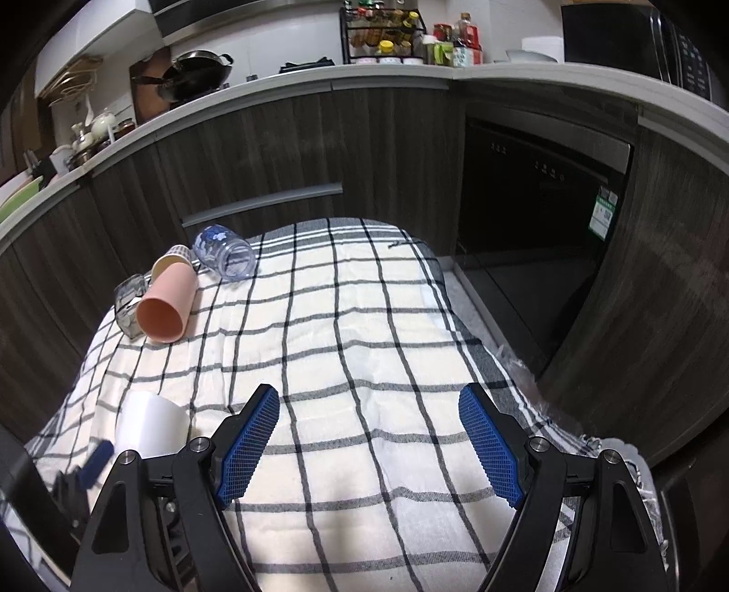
pixel [515, 348] z distance from camera:
28 inches.
pixel [361, 73] depth value:
23 inches.
deeper of pixel [536, 257] and pixel [367, 329]:
Pixel [536, 257].
